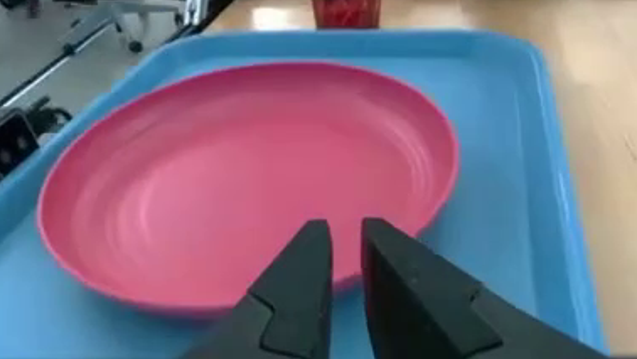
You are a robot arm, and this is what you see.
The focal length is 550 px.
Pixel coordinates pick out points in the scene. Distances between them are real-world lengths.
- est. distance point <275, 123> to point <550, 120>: 19.1 cm
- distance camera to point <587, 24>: 52.9 cm
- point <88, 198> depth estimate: 34.1 cm
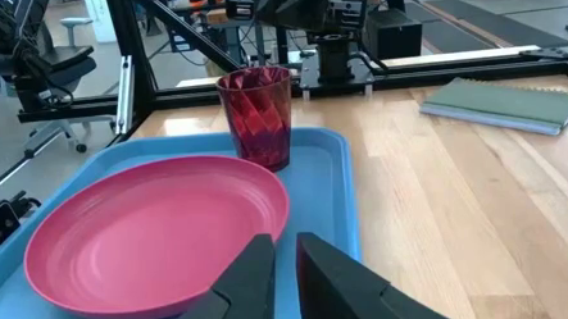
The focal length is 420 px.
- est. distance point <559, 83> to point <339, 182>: 45.2 cm
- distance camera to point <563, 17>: 386.0 cm
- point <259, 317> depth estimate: 6.3 cm
